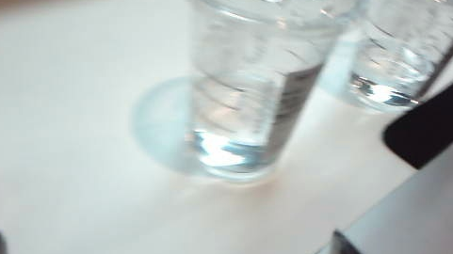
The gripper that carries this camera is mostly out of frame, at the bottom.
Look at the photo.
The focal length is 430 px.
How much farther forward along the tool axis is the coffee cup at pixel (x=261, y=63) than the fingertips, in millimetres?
120
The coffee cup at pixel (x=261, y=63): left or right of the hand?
right
